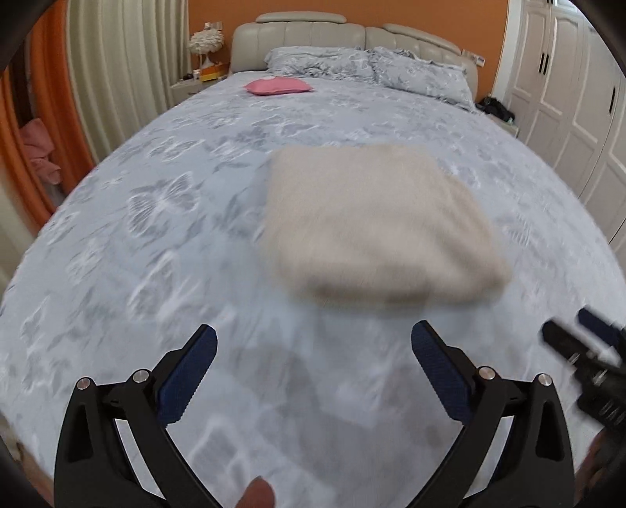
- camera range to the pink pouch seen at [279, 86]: 71.6cm.
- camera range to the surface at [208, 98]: 71.1cm.
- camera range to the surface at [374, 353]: 18.3cm.
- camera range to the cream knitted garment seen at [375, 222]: 17.6cm.
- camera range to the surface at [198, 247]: 24.4cm.
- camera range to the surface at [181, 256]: 23.4cm.
